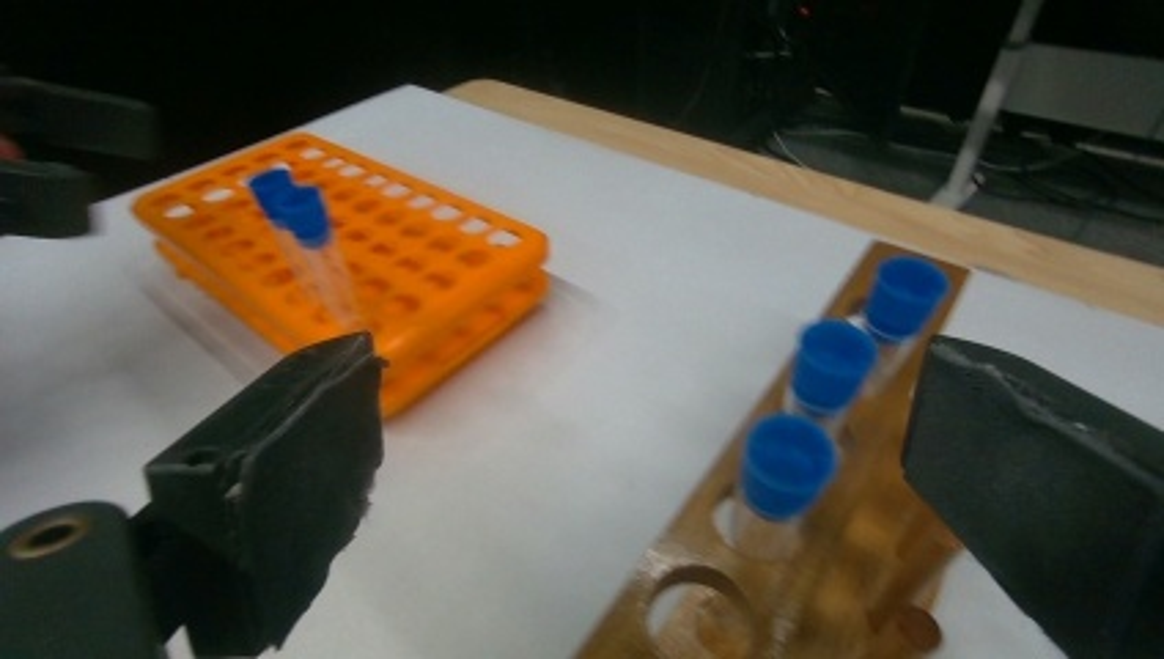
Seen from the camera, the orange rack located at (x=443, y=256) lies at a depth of 12 in.
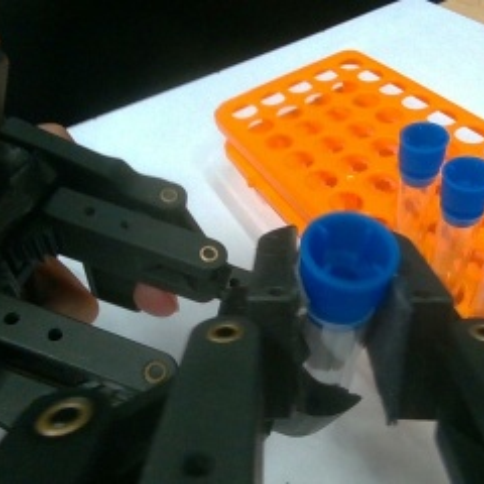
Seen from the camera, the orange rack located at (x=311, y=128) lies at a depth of 11 in.
